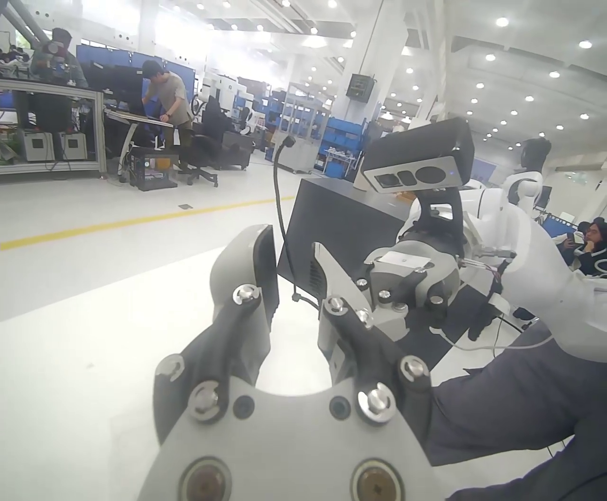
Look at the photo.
Give the depth of the dark cabinet near column 341, row 214 relative to the camera. (Unit: meters) 0.8
Seen from the camera, which is farther off, the spot at pixel column 396, row 89 or the spot at pixel column 262, row 180? spot at pixel column 396, row 89
How far from the camera would you say the spot at pixel column 316, row 139 is, in meters? 5.5
Distance from camera to the spot at pixel column 519, row 348: does it exceed 0.3 metres? (Y/N) Y.
Relative to the camera, is the spot at pixel column 69, row 163 nearer than the spot at pixel column 352, row 303? (Y/N) N.
